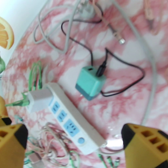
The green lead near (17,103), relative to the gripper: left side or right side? left
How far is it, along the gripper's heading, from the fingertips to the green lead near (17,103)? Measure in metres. 0.095 metres
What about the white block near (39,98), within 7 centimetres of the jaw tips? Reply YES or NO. NO
